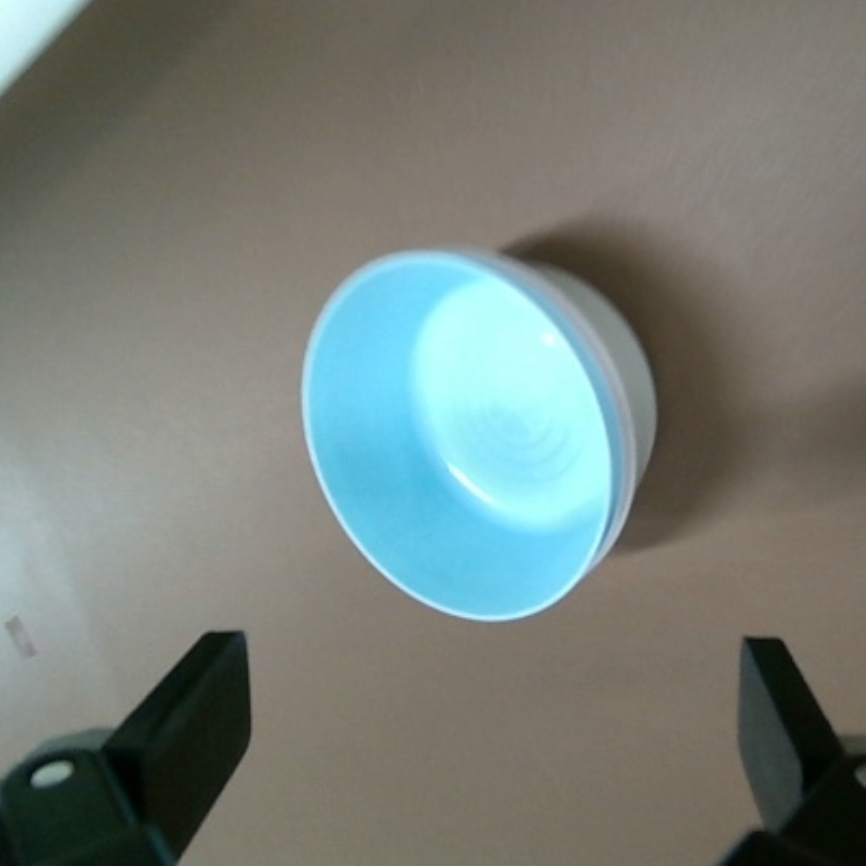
Query: How far past the fingertips, in the pointing direction, is the light blue bowl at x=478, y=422?
Result: 5.8 inches.
Query: How much do the fingers need to go left or right to get in line with the light blue bowl?
Result: 0.7 inches to the left.
Query: How far is the light blue bowl from the tool's pointing line, up or down, in the wrist camera image?
Result: 0.7 inches up.
